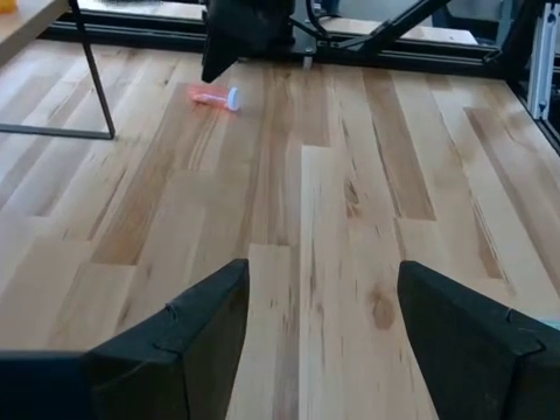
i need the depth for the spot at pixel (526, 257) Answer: ~33.3 centimetres
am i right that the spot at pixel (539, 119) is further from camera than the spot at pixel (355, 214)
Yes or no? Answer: Yes
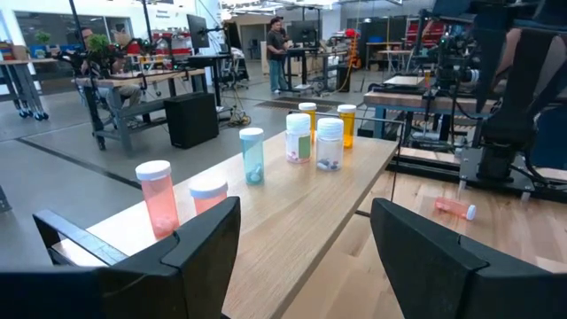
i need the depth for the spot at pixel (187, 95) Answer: ~338.6 centimetres
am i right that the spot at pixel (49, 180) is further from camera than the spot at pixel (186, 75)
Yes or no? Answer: No
